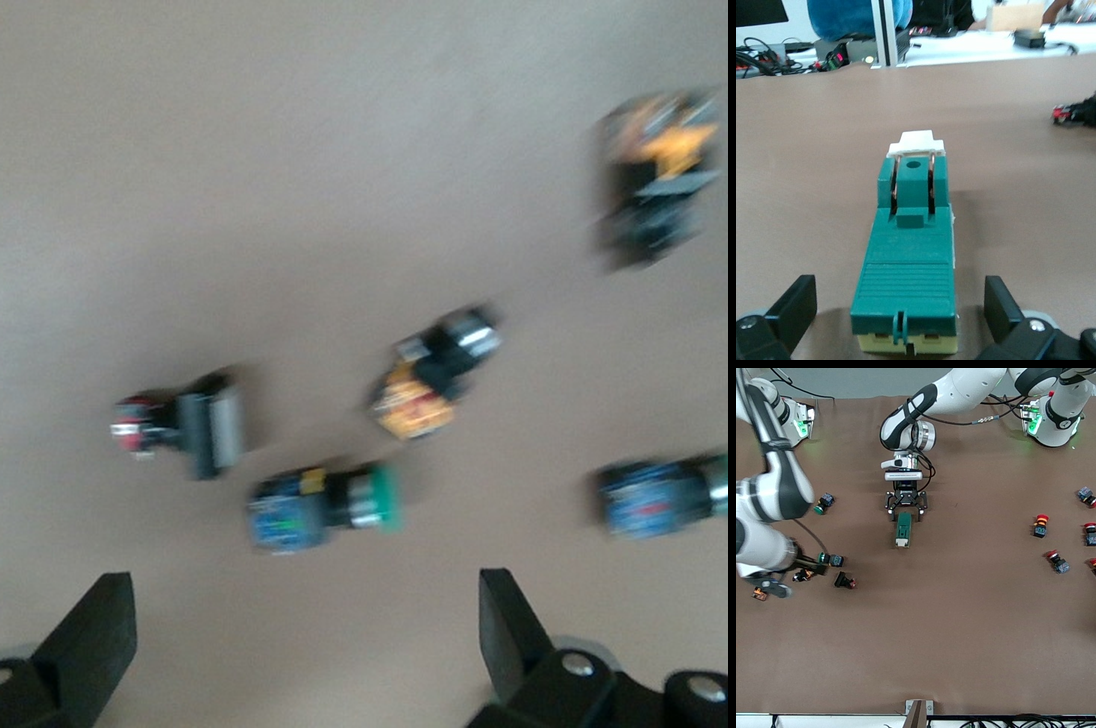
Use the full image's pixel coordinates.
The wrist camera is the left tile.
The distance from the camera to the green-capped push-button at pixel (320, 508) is 31.3 centimeters.
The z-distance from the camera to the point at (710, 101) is 29.1 centimeters.
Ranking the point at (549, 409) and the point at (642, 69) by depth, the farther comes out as the point at (549, 409).
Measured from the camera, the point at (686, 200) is 27.5 centimeters away.
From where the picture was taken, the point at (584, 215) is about 30.4 centimeters away.
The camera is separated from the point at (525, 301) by 31.5 centimeters.
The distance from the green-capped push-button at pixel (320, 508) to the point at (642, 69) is 27.2 centimeters.
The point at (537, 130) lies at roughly 29.1 centimeters from the camera.
